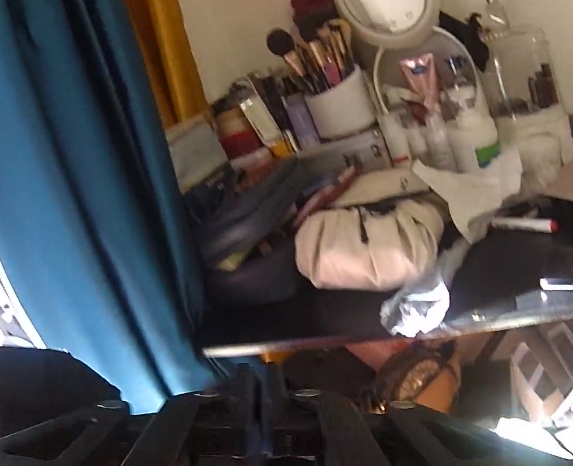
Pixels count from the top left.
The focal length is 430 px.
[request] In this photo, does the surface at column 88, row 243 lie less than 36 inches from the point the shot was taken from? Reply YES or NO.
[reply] YES.
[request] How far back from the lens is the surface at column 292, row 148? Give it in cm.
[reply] 82.5 centimetres from the camera.
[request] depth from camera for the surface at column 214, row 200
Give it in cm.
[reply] Approximately 71.8 centimetres.
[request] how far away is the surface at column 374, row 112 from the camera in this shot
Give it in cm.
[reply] It's roughly 76.9 centimetres from the lens.
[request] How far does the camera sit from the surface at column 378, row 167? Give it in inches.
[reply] About 29.9 inches.
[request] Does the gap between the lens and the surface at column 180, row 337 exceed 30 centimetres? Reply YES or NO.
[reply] YES.
